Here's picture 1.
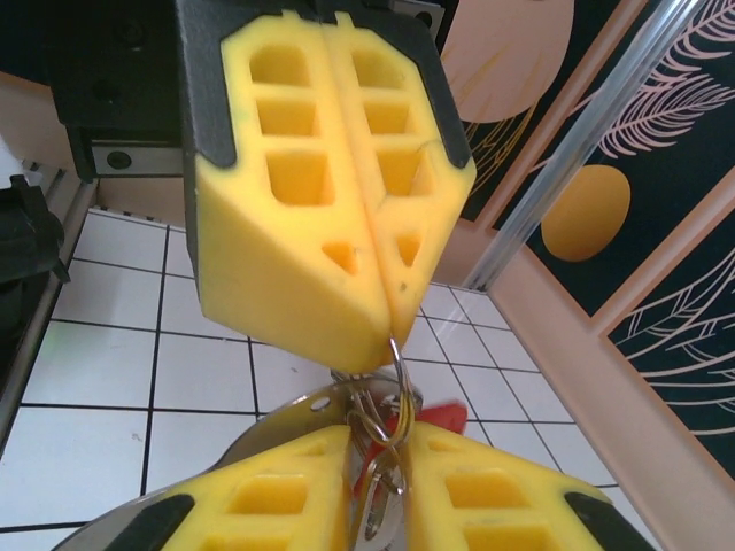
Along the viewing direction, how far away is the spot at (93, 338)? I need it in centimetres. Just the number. 44.5
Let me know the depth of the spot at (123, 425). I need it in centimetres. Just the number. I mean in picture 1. 39.1
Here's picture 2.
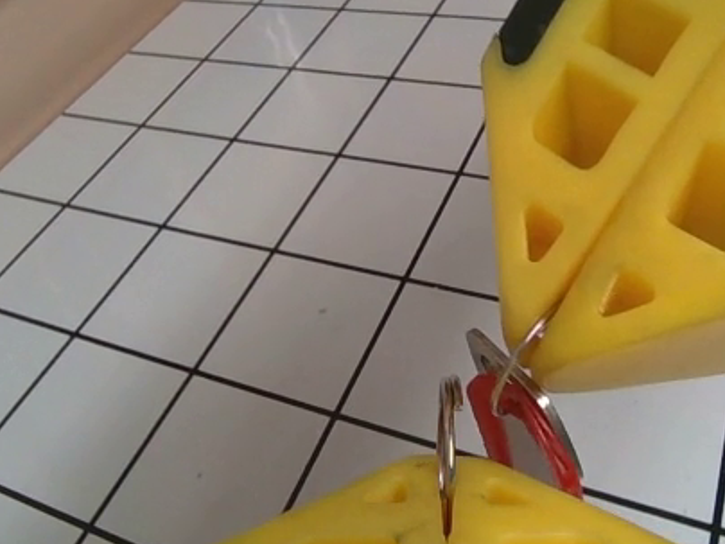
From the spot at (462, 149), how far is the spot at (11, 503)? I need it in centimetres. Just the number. 36.0
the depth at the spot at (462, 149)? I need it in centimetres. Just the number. 51.9
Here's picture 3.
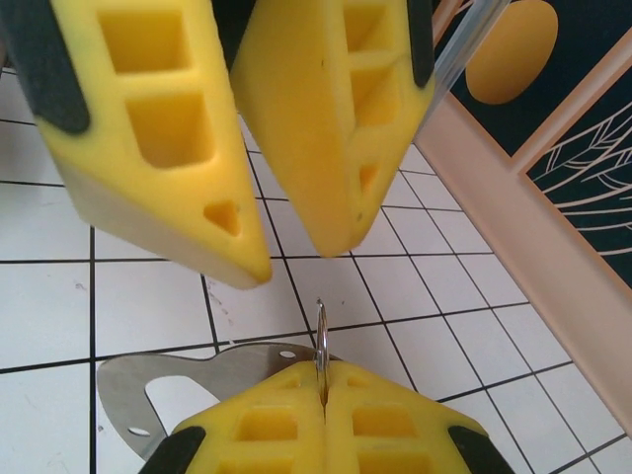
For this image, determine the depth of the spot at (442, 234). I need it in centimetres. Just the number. 64.1
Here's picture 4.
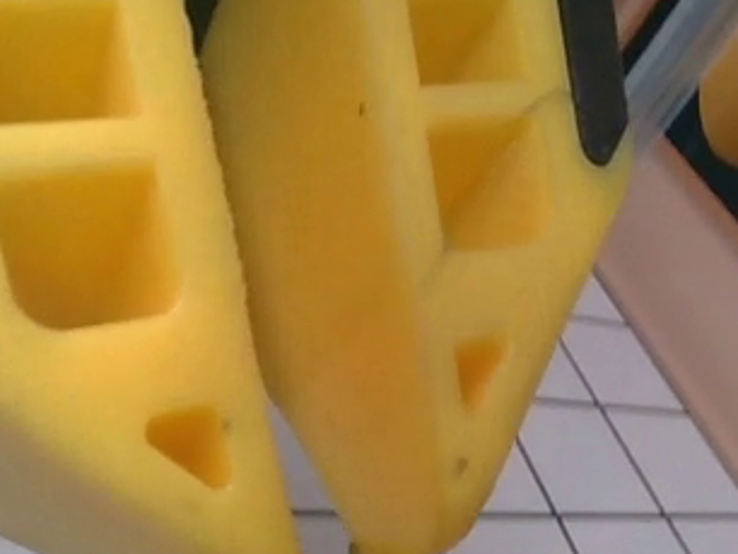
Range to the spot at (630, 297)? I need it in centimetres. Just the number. 87.7
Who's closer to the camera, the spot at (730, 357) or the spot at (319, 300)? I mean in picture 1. spot at (319, 300)
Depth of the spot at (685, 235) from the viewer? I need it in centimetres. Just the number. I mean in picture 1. 64.3
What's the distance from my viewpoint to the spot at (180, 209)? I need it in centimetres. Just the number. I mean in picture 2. 55.0
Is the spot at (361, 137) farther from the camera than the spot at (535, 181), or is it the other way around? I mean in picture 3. spot at (535, 181)
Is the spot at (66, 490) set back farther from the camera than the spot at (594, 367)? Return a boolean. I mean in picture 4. False
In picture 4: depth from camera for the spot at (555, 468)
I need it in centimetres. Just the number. 61.6
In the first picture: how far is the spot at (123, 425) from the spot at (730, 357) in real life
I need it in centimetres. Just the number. 69.8
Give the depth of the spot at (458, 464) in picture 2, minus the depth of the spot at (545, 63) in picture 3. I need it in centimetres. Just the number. -54.8
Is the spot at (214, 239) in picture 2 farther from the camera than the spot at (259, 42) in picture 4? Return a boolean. True
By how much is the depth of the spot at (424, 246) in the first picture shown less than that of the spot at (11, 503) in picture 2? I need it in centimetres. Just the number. 34.2
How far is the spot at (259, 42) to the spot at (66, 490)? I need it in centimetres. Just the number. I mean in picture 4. 4.4
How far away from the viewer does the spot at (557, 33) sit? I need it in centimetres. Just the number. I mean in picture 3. 62.0
